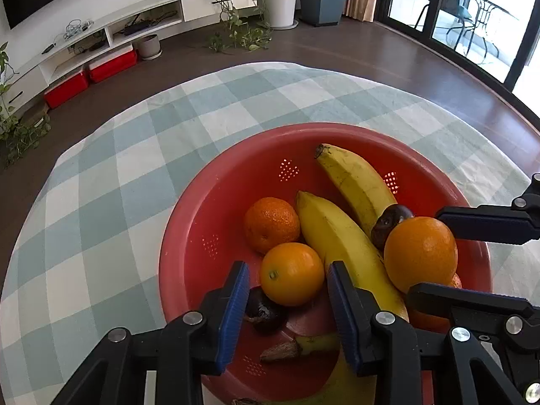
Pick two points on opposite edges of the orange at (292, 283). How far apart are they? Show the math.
Physical span ≈ 3.6 cm
Edge pixels: (292, 242), (292, 306)
Span in pixels = 306 - 242 = 64 px
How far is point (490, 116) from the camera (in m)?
1.20
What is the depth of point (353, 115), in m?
0.28
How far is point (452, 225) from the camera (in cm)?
11.3
